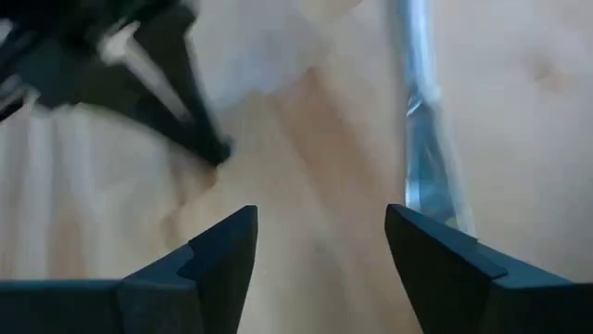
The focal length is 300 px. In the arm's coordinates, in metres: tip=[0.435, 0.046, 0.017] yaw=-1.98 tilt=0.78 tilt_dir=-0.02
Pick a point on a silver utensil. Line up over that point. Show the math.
Silver utensil: pixel (426, 139)
Spot straight below the gripper: (343, 230)
Error right in the image ≈ 0.040 m
Error up in the image ≈ 0.038 m
Image right, in the arm's axes = (cos(yaw), sin(yaw)) = (cos(-1.98), sin(-1.98)) = (-0.398, -0.917)
Image up, in the arm's axes = (-sin(yaw), cos(yaw)) = (0.917, -0.398)
Move = error right × image right + error up × image up = 0.040 × (-0.398, -0.917) + 0.038 × (0.917, -0.398) = (0.019, -0.052) m
Goal = tip + move = (0.435, 0.046) + (0.019, -0.052) = (0.454, -0.006) m
Distance to move = √(0.019² + (-0.052)²) = 0.055 m
Lined up before moving (within 0.02 m)? 0.055 ≥ 0.02, so no
